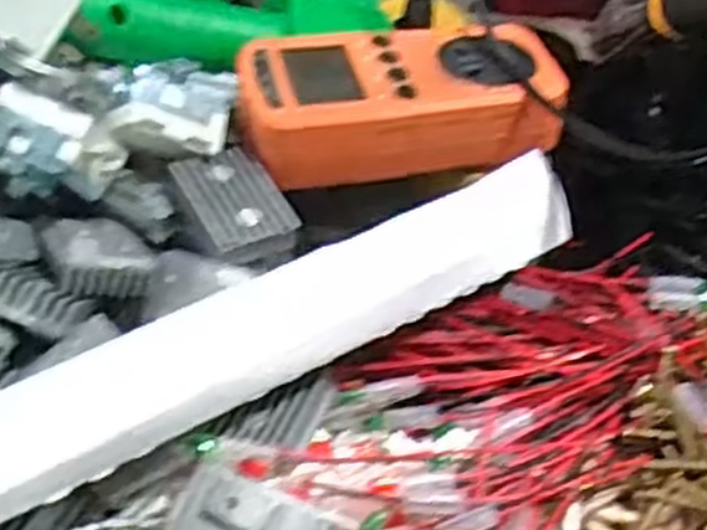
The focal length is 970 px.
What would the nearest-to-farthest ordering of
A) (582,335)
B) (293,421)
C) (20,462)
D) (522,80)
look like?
(20,462) → (293,421) → (582,335) → (522,80)

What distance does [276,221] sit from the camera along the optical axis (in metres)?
0.363

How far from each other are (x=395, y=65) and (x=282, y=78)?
4.7cm

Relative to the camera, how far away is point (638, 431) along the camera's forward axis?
12.21 inches

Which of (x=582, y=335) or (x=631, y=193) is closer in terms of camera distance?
(x=582, y=335)

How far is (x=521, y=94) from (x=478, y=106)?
0.058ft

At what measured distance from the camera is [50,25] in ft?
1.235

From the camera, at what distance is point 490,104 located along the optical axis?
0.383 metres

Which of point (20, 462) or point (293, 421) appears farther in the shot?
point (293, 421)

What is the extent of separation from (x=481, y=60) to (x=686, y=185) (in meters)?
0.107

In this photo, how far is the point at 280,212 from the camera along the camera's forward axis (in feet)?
1.199

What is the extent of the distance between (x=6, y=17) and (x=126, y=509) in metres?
0.184

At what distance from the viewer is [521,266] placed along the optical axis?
36.3 centimetres

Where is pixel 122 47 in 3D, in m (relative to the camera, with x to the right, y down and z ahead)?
(-0.098, -0.093, 0.436)

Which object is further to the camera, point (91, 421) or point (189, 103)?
point (189, 103)

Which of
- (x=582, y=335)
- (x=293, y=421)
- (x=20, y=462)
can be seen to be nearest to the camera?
(x=20, y=462)

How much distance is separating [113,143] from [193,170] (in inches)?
1.19

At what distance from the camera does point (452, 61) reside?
40.3 centimetres

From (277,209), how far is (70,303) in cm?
8.1

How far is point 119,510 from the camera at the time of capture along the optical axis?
0.310 metres

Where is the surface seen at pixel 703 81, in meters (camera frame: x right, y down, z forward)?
(0.173, -0.091, 0.469)

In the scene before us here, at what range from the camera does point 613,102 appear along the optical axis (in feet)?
1.565

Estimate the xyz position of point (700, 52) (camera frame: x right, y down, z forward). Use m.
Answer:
(0.174, -0.107, 0.477)
